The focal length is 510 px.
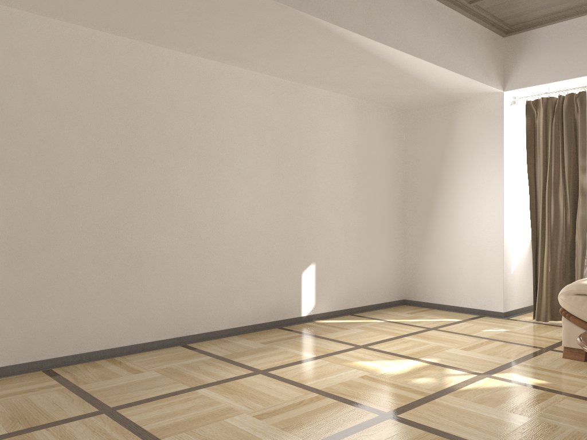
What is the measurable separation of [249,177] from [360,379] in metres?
2.07

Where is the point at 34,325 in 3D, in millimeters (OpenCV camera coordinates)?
(-1668, 676, 3269)

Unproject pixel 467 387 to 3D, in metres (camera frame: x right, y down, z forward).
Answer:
(1.02, 0.98, 2.97)

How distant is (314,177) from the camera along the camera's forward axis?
16.5ft

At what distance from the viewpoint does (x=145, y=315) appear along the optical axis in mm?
3795

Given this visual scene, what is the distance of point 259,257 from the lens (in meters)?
4.54

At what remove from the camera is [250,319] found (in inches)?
176

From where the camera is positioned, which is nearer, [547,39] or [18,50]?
[18,50]

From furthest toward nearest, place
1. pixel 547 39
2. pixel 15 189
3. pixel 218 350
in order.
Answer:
pixel 547 39 → pixel 218 350 → pixel 15 189

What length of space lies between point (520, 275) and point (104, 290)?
417cm

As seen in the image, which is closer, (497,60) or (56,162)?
(56,162)

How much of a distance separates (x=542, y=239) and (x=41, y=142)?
4445 mm

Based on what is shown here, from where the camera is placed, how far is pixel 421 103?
5.67m

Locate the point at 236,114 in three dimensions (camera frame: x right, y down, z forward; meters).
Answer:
(-0.49, -0.91, 4.37)

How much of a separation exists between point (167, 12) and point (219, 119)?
1.13 meters

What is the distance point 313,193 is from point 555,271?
2460 mm

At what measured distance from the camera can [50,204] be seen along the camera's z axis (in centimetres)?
334

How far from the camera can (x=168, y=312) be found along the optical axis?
3.92 metres

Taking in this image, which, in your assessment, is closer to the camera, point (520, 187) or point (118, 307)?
point (118, 307)

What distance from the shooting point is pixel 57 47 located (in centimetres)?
337

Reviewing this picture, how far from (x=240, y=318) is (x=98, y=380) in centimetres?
150

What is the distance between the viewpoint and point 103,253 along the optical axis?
3.58 meters

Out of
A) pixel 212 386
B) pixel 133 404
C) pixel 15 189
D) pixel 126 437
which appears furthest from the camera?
pixel 15 189
